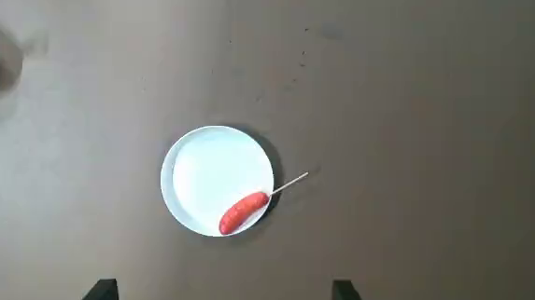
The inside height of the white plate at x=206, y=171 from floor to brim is 14 millimetres.
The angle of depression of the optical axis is 84 deg.
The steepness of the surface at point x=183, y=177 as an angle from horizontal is 2 deg.
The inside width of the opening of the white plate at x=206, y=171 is 171 millimetres.
